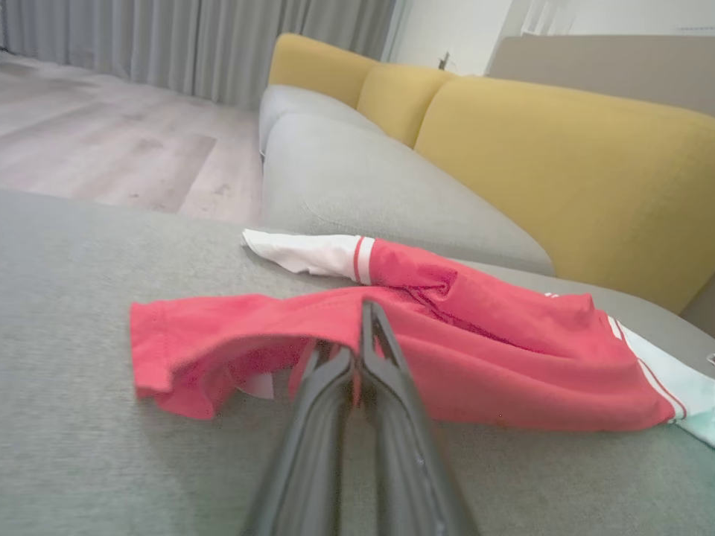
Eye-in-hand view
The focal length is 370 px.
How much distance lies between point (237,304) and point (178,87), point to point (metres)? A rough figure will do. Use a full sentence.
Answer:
The Euclidean distance from point (237,304) to point (178,87) measures 3.7 m.
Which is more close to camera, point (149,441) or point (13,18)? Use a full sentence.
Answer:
Between point (13,18) and point (149,441), the nearer to the camera turns out to be point (149,441).
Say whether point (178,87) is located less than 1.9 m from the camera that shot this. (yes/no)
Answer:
No.
